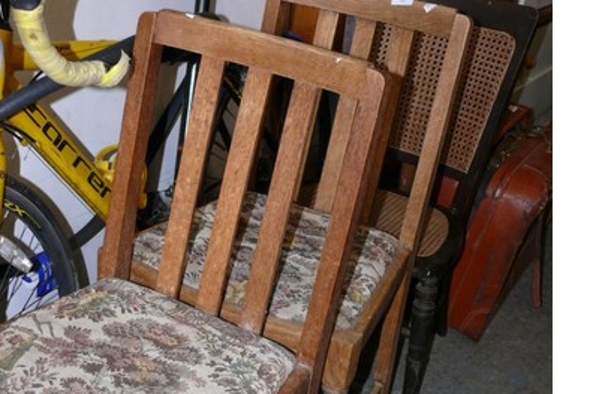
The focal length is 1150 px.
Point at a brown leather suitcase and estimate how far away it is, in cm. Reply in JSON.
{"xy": [503, 231], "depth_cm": 233.6}
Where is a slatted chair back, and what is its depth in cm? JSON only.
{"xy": [243, 167], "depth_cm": 160.6}
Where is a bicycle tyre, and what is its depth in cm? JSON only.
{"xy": [27, 288], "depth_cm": 204.6}
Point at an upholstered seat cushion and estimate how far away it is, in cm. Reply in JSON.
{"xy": [132, 388], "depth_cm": 152.8}
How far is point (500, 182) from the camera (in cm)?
233.2
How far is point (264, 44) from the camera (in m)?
1.544
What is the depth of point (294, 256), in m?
1.840
